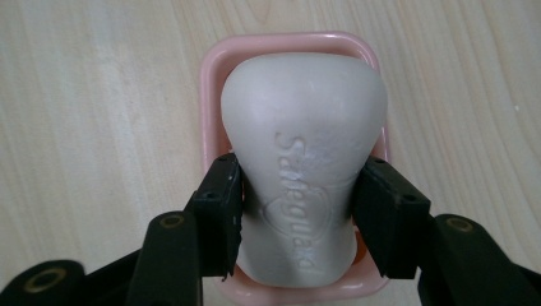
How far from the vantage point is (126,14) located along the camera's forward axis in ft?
0.53

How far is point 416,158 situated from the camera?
0.545 ft

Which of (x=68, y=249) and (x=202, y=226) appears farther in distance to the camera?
(x=68, y=249)

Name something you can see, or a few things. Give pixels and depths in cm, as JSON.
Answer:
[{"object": "white soap bar", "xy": [305, 172], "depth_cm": 8.3}, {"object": "pink dish", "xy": [213, 82], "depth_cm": 12.7}]

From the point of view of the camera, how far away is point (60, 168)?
0.15m

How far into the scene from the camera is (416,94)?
0.17 m

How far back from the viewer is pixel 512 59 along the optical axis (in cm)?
17.4

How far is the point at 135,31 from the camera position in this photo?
0.16m

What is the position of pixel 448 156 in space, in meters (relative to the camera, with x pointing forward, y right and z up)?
(0.167, 0.108, -0.002)

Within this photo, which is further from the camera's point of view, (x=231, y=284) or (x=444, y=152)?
(x=444, y=152)

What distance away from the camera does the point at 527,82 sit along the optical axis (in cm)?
17.4

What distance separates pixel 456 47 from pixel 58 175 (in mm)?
247

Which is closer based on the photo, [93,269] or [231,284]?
[231,284]

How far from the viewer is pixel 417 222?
0.07 metres

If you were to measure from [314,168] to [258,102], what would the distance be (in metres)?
0.03

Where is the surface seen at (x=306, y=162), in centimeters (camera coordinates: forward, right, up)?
(8.2, 1.1, -0.3)

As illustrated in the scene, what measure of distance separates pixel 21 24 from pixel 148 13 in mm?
72
